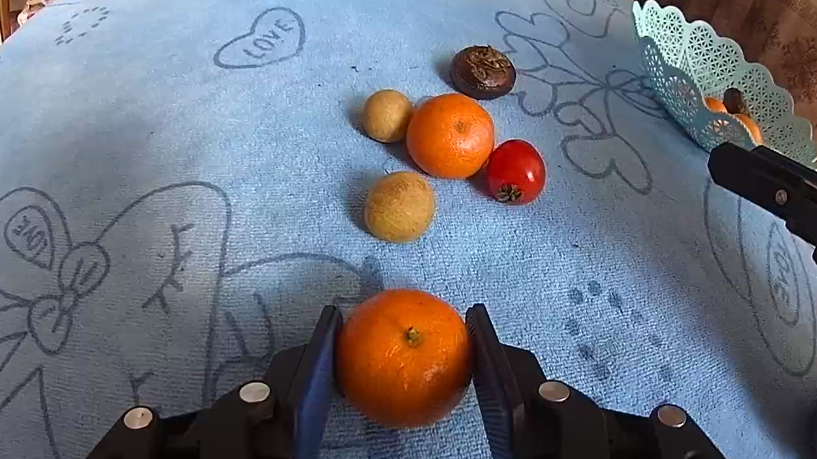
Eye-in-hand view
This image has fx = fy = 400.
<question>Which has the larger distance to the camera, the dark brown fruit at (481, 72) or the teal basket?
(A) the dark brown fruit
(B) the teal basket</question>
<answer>(B) the teal basket</answer>
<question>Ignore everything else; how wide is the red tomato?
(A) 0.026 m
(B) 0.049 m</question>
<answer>(A) 0.026 m</answer>
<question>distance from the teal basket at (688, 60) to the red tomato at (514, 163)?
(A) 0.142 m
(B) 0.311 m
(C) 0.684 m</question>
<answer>(B) 0.311 m</answer>
